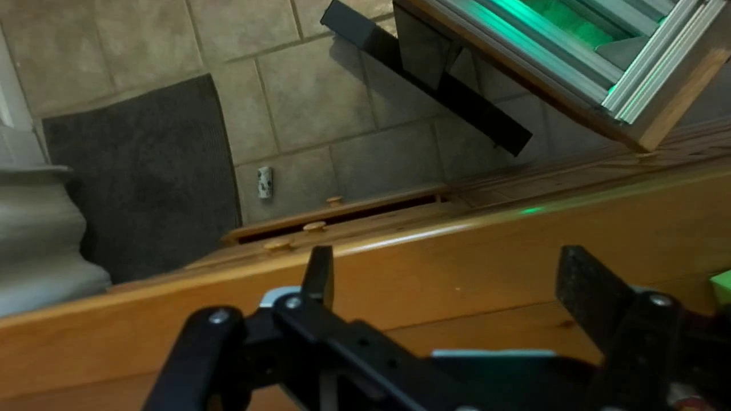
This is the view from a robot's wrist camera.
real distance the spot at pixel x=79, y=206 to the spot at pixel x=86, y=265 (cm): 21
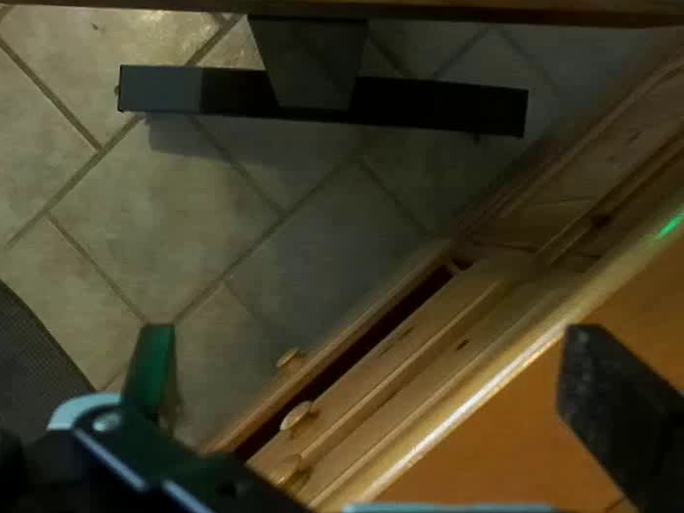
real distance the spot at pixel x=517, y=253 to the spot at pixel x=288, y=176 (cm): 64
